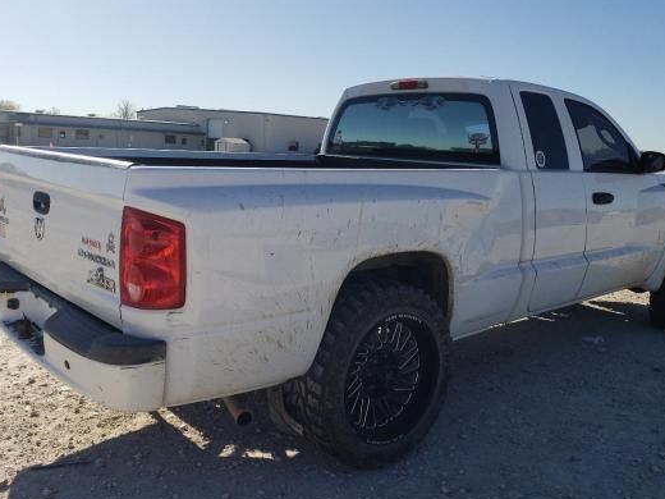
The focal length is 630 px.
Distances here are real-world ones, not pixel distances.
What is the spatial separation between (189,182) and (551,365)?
340 cm

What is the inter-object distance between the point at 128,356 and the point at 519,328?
4.17m

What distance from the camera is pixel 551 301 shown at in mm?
4154

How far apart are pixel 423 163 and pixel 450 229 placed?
3.76ft

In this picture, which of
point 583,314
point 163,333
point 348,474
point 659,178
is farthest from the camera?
point 583,314

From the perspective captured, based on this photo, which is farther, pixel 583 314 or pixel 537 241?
pixel 583 314

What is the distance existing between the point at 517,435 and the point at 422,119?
214 cm

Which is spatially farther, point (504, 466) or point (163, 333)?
point (504, 466)

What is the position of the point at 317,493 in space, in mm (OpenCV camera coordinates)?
(-67, 1122, 2912)

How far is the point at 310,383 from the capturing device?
2.83 meters

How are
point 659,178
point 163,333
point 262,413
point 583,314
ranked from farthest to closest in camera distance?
point 583,314, point 659,178, point 262,413, point 163,333

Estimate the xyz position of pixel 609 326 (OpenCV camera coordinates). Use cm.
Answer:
(255, 71, 579)

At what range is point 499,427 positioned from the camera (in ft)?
12.0

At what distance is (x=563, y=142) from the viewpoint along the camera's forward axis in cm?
420

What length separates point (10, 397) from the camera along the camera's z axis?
371 cm

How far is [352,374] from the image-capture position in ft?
9.89

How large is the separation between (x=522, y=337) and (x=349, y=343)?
2.99m

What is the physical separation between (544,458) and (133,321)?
2.24 m

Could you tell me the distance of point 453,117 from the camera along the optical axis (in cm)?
414

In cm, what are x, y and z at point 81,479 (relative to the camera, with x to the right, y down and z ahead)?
(-117, 107, 294)

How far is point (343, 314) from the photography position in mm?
2864

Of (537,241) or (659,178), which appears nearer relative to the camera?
(537,241)

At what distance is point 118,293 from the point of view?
239cm
